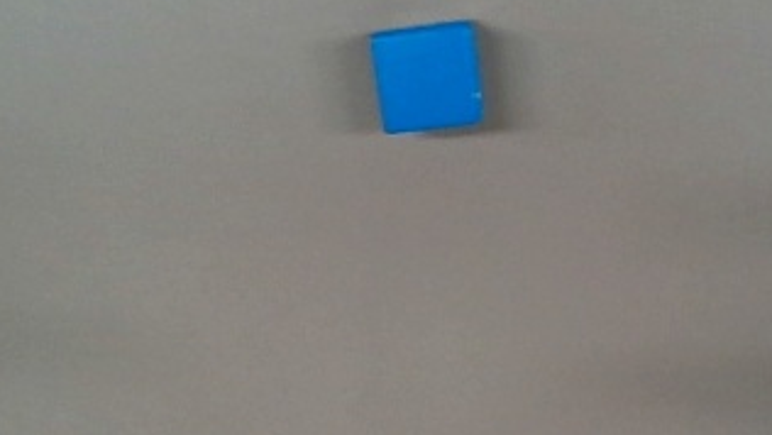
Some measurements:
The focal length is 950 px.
1. What's the grasp width for the blue block near 426,67?
Approx. 5.1 centimeters.
2. Please tell me the depth of the blue block near 426,67 as seen from the camera.
Approx. 46.6 centimeters.
